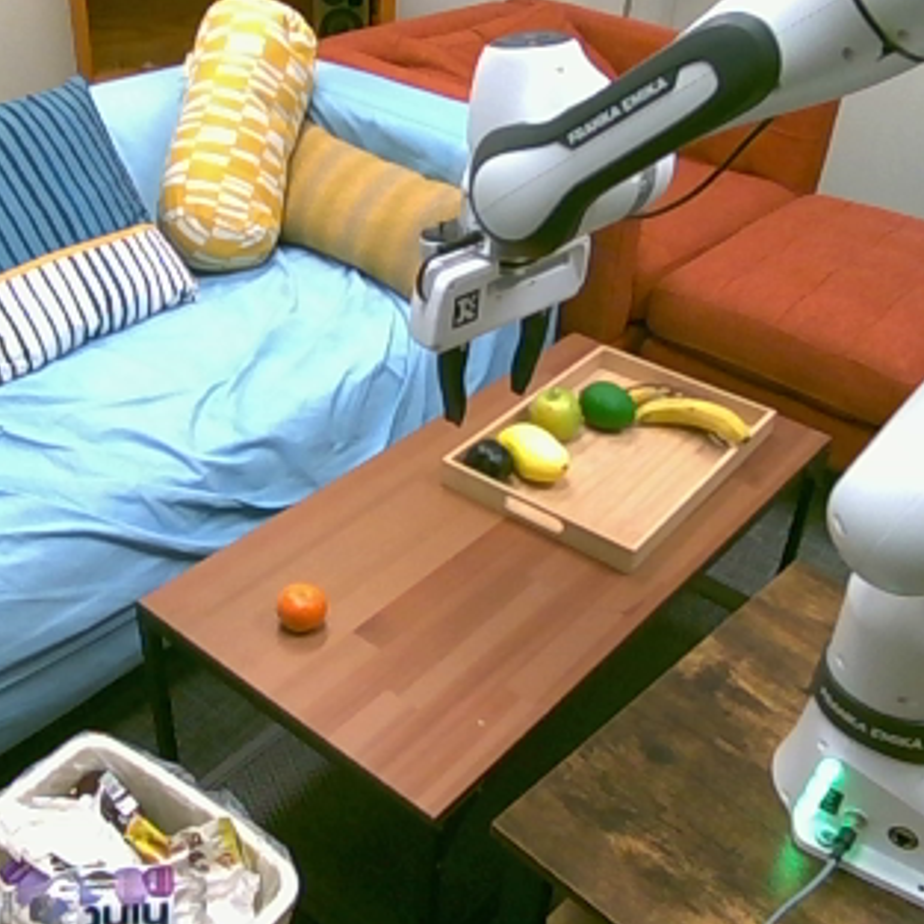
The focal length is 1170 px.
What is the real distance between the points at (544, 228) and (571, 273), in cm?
25.6
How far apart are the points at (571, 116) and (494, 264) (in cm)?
22.1
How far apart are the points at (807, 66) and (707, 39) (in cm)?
6.4
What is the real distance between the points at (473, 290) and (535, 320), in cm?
11.2
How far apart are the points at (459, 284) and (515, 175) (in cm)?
16.8
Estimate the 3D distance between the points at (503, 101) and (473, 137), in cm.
4.3
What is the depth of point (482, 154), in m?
0.870
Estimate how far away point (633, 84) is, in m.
0.775
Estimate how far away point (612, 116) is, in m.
0.790
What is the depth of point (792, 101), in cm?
75.6
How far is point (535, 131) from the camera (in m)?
0.835
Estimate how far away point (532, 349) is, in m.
1.132
